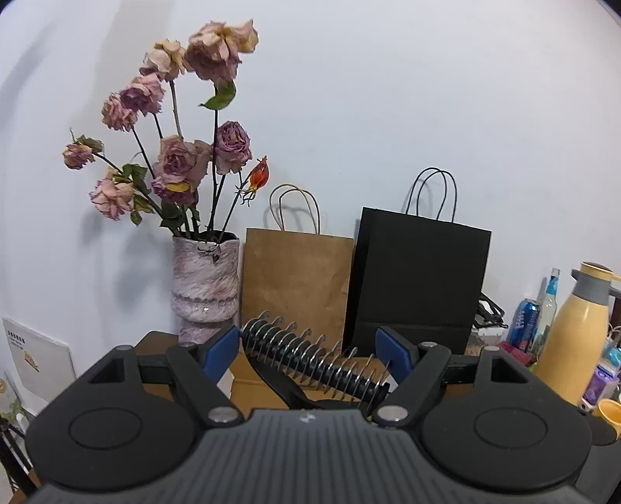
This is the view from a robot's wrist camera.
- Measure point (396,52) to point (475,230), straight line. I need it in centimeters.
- About 42 centimeters apart.
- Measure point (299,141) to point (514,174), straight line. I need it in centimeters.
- About 53 centimeters apart.
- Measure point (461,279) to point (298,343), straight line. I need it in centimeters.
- About 46 centimeters apart.
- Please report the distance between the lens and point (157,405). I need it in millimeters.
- Looks like 56 millimeters.
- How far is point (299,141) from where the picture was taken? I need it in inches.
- I'd estimate 21 inches.
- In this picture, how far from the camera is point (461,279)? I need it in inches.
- 19 inches or so.
